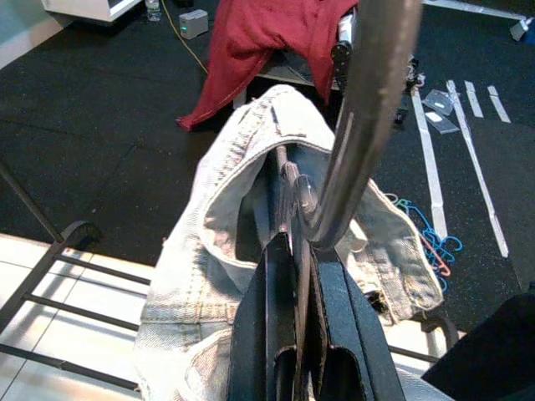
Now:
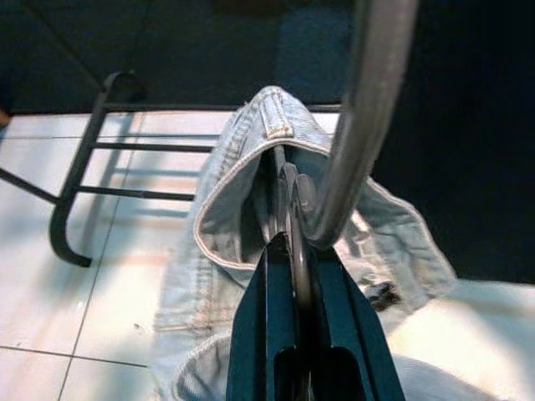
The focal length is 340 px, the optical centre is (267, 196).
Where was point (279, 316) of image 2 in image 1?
on the gripper
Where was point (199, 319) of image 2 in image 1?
moved
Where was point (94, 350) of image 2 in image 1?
out of view
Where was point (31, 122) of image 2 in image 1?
out of view
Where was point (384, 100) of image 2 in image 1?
on the gripper
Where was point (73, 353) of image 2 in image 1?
out of view
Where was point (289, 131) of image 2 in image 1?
moved
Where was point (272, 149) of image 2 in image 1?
moved
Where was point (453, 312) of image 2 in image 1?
out of view
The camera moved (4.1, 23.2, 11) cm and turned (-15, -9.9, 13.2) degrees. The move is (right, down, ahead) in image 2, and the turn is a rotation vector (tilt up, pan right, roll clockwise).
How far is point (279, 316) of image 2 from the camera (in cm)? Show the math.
Match in image 1: it moves with the camera, so can't triangulate
Depth by eye ≈ 7.0 cm
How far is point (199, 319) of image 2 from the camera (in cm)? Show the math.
Match in image 1: it moved, so can't triangulate
Depth by eye ≈ 14.6 cm
